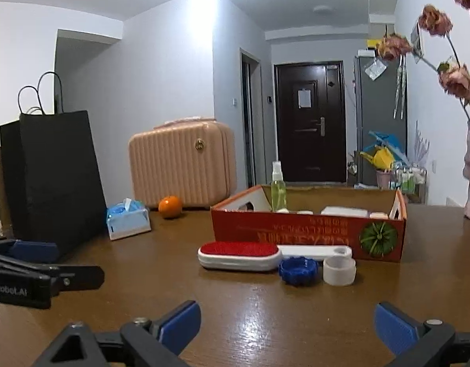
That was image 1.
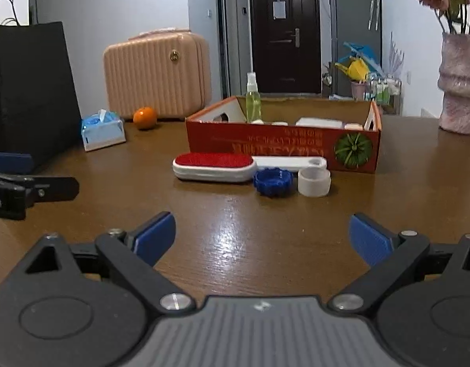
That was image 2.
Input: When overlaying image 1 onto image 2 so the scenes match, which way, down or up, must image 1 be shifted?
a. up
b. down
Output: a
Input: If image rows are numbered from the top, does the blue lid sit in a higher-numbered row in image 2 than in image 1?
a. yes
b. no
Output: b
